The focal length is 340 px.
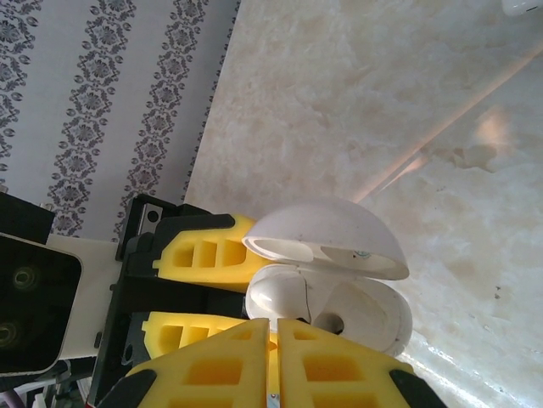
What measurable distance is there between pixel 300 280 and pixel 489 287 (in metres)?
0.30

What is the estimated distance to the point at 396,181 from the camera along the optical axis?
39.6 centimetres

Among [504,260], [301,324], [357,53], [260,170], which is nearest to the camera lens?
[301,324]

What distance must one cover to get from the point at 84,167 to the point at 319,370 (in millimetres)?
683

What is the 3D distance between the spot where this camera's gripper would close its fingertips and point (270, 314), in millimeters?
8

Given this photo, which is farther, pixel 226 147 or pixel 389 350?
pixel 226 147

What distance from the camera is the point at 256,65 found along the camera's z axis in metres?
0.61

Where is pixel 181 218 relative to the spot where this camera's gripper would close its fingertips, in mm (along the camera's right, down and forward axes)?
(-39, -31, 46)

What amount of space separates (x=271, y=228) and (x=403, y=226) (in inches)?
12.88

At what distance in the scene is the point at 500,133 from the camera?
327 millimetres

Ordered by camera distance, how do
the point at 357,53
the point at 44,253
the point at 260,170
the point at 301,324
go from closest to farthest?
the point at 301,324 → the point at 44,253 → the point at 357,53 → the point at 260,170

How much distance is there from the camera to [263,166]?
56.2 centimetres

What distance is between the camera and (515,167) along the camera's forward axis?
0.32 m

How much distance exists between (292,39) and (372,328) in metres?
0.56

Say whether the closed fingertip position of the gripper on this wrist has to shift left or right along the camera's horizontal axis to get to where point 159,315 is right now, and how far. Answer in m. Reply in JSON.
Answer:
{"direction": "left", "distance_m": 0.043}

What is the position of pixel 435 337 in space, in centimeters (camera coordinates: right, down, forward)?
(17.1, 13.5, 34.5)

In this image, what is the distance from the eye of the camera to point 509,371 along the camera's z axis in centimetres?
29.9

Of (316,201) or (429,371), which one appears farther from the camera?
(429,371)

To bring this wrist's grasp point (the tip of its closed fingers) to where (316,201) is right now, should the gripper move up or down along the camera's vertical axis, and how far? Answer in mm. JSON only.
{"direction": "up", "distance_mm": 37}

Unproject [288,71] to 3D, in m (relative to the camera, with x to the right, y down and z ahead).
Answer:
(0.027, -0.223, 0.549)

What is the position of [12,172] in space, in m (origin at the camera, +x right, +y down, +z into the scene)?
(-0.443, -0.059, 0.564)

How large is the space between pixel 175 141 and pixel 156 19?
24.0cm

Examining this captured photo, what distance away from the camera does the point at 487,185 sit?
1.079ft

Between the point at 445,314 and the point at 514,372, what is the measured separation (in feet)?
0.23

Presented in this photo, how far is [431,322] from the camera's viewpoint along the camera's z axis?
1.145ft

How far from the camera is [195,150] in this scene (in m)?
0.78

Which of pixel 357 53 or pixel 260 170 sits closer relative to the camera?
pixel 357 53
